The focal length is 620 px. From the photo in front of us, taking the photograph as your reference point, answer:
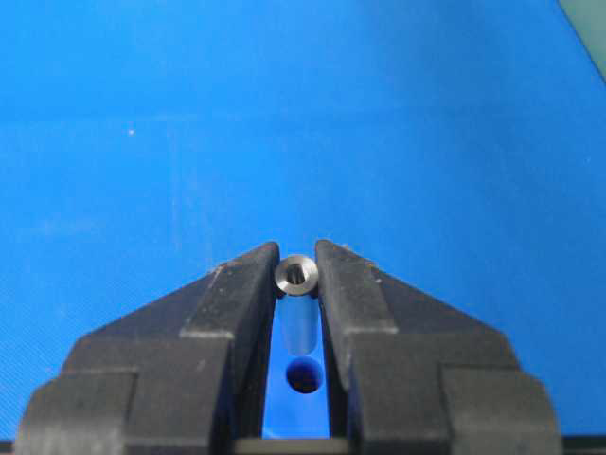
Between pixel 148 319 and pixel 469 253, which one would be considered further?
pixel 469 253

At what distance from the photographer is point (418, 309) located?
8.9 cm

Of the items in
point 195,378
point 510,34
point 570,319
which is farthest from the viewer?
point 510,34

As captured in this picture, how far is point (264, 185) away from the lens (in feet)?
1.030

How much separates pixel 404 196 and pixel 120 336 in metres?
0.257

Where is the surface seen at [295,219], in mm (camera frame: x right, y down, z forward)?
(-2, -8, 305)

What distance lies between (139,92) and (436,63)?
179 millimetres

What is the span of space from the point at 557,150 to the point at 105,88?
0.256 meters

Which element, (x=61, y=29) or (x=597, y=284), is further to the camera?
(x=61, y=29)

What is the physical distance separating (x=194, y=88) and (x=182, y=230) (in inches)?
3.70

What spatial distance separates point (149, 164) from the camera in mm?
312

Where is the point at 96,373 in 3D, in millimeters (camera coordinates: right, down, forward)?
(-23, 16, 70)

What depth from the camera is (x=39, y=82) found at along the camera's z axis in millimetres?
331

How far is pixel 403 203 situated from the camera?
319mm

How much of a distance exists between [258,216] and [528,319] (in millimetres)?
138

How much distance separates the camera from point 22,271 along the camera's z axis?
0.892 feet

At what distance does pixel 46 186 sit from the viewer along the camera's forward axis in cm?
29.7

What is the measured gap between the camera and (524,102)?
370 mm

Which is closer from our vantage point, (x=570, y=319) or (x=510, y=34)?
(x=570, y=319)

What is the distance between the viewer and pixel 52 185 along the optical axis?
29.8 centimetres

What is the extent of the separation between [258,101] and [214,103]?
2.4 centimetres

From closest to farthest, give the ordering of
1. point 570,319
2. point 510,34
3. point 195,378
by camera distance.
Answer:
point 195,378, point 570,319, point 510,34

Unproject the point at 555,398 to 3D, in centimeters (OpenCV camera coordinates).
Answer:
(11.3, 7.2, 27.1)
